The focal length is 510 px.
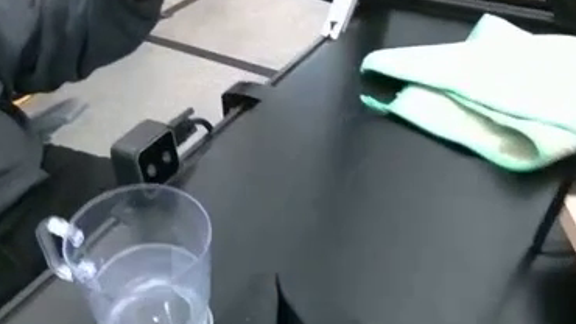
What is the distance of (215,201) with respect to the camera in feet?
1.269

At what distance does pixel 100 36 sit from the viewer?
692mm

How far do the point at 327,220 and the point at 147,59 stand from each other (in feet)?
8.532

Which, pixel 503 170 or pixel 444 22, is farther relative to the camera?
pixel 444 22

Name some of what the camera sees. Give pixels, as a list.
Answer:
- glass cup [145,290]

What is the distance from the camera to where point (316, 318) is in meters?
0.080

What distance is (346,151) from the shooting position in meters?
0.444

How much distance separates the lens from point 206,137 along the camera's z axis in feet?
1.476

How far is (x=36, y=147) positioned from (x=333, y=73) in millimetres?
505

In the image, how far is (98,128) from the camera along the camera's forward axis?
2206 millimetres

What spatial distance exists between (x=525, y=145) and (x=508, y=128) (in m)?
0.022

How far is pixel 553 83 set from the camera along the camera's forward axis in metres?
0.482

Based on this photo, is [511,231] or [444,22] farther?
[444,22]

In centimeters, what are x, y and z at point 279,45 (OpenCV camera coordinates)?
(-6.1, -64.1, 290.5)

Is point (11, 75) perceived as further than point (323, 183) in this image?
Yes

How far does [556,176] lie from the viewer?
425 millimetres

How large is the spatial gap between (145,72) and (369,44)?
7.352 feet

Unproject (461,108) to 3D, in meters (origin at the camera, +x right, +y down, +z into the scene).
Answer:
(0.151, -0.046, 0.477)
